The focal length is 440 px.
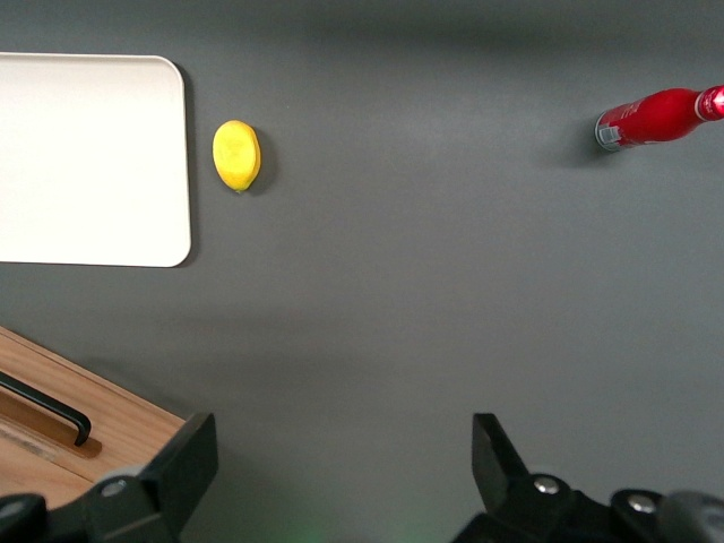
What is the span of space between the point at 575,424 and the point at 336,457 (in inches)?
13.86

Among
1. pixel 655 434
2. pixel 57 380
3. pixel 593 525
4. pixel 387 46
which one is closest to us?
pixel 593 525

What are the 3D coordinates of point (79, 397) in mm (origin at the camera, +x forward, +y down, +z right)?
(578, 168, -385)

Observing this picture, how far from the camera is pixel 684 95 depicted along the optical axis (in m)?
0.41

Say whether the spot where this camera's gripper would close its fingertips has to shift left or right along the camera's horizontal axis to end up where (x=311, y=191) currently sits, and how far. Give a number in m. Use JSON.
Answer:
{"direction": "left", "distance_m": 0.064}

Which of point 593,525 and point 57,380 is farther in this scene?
point 57,380

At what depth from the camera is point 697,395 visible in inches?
24.24

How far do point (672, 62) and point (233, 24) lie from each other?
1.814 feet

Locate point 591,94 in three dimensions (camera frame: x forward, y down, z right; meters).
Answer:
(0.549, -0.226, 0.284)

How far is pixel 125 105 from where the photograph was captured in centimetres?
56.5

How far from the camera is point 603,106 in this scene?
0.55 m

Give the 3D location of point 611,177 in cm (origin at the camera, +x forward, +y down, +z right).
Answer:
(56.6, -12.4, 31.9)

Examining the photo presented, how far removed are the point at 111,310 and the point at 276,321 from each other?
0.778 ft

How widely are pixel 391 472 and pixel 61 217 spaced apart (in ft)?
1.94

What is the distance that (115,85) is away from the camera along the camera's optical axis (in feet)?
1.84

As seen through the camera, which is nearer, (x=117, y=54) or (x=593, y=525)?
(x=593, y=525)

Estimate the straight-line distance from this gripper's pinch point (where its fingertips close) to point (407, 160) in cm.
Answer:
46.4

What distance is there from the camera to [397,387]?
0.62 m

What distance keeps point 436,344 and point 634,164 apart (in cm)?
35.2

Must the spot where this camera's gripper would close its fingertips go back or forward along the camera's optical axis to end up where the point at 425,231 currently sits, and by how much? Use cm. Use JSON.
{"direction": "forward", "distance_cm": 43.0}

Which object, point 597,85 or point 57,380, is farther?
point 57,380

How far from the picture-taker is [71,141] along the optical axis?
0.57 m

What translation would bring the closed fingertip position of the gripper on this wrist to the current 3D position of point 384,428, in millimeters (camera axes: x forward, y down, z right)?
(481, 175, 34)

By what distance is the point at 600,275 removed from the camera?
58.9 cm

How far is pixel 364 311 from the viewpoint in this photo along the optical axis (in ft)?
1.99

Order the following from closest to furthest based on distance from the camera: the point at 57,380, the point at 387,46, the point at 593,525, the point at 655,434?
the point at 593,525, the point at 387,46, the point at 57,380, the point at 655,434

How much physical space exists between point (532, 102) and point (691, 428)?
518 millimetres
